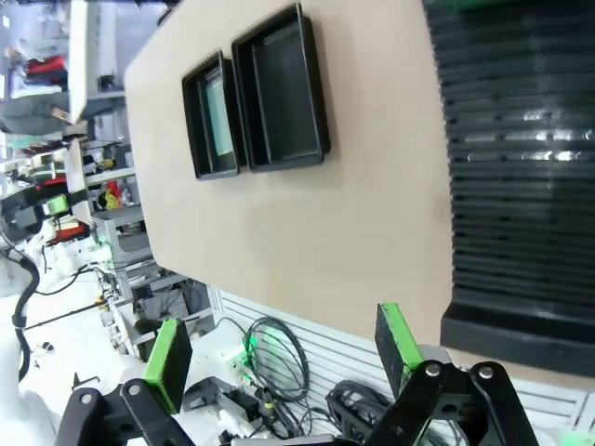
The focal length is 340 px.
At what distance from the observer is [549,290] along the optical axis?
0.216m

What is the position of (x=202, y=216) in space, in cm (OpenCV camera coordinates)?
(-18.9, -2.8, 64.6)

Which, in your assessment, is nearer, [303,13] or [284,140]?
[303,13]

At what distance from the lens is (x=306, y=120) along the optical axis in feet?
1.283

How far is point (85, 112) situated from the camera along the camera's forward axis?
6.608ft

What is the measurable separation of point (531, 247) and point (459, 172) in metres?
0.087

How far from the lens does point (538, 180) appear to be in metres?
0.210

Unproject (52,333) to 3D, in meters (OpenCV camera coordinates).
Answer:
(-1.859, 0.777, 1.984)

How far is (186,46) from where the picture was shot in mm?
554

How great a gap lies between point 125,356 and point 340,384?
6.691ft

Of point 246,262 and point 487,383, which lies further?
point 246,262

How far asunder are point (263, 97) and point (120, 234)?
2511 mm

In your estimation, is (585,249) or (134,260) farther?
(134,260)

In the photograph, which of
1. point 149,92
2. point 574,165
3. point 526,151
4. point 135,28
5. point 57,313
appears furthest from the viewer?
point 135,28

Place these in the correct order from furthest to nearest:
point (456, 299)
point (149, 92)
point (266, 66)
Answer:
point (149, 92)
point (266, 66)
point (456, 299)

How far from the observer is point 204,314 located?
266.5 centimetres

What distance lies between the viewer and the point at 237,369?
2.916ft

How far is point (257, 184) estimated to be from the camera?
1.618 ft

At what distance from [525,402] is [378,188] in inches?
15.92

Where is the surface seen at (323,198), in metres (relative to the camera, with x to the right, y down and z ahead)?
(0.030, -0.039, 0.406)

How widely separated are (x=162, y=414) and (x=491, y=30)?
1.005 ft

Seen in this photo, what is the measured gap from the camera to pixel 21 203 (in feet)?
1.536

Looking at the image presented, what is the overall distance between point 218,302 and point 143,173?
45.0 cm
